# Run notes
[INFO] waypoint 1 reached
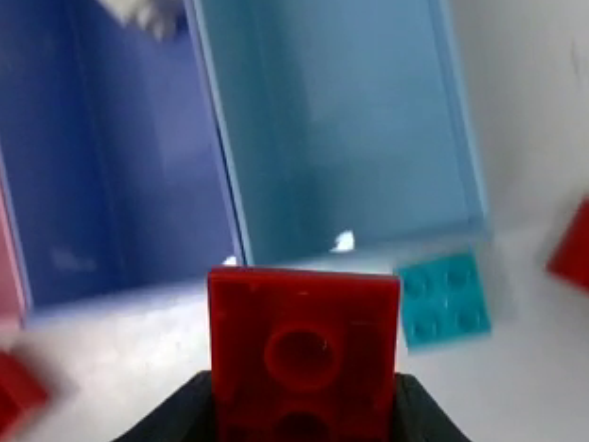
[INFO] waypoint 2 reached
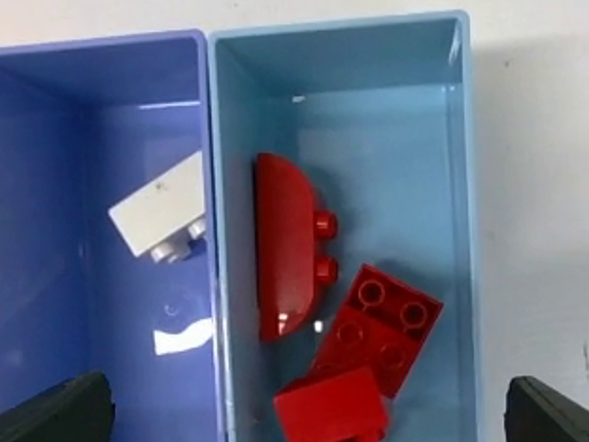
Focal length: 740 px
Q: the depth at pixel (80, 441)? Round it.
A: 5 inches
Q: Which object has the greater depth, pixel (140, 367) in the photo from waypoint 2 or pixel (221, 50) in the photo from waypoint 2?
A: pixel (140, 367) in the photo from waypoint 2
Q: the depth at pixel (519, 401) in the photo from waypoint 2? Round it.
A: 5 inches
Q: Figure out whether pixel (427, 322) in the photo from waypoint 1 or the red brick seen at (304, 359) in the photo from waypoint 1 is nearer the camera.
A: the red brick seen at (304, 359) in the photo from waypoint 1
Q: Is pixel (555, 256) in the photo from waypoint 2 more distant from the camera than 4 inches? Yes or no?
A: yes
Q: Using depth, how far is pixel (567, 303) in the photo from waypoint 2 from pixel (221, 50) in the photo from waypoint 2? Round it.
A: 6 inches
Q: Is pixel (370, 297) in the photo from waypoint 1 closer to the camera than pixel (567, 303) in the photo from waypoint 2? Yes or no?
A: yes
